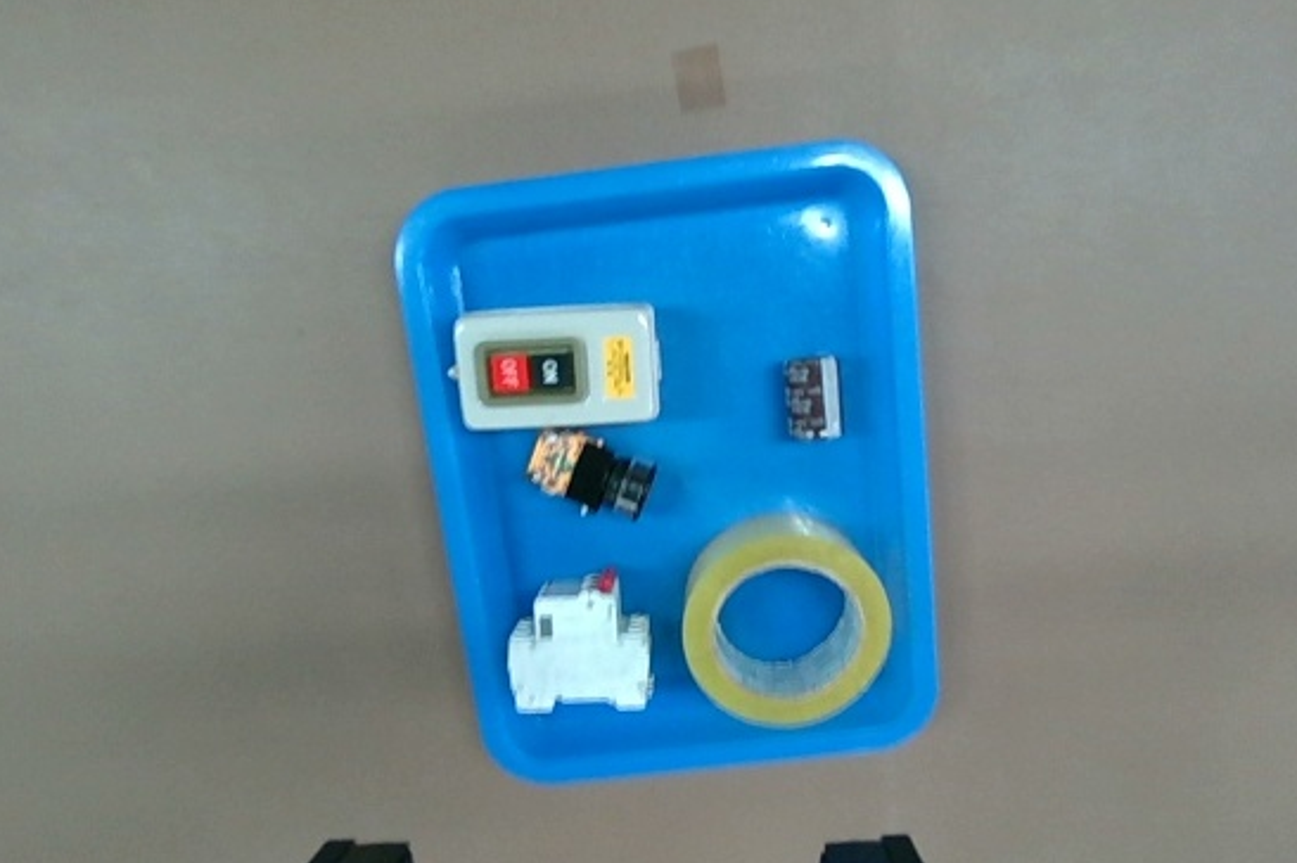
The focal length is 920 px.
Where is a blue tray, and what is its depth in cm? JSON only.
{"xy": [767, 257], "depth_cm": 48.9}
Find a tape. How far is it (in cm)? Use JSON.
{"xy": [802, 691], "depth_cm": 50.9}
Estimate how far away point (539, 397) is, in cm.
45.7
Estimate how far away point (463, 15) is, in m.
0.46
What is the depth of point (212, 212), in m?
0.49
